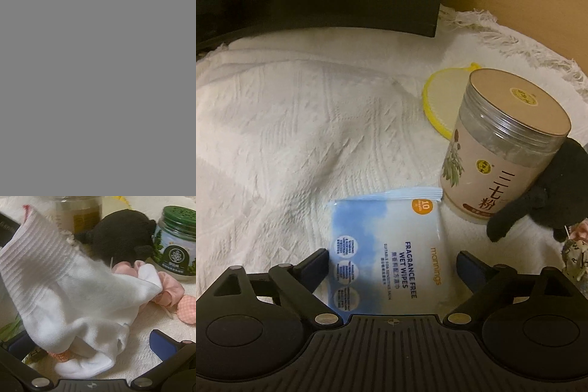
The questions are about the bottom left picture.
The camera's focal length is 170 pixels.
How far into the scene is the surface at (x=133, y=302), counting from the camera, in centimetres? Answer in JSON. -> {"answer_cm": 12.3}
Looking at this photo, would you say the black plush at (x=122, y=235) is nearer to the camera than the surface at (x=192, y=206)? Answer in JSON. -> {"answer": true}
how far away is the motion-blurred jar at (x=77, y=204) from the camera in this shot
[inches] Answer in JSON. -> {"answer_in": 8.4}
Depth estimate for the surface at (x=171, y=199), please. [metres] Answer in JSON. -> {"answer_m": 0.303}
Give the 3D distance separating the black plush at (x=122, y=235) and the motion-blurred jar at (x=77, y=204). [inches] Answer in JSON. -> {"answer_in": 2.9}
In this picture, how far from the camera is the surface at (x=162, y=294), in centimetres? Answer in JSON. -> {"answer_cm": 18.8}
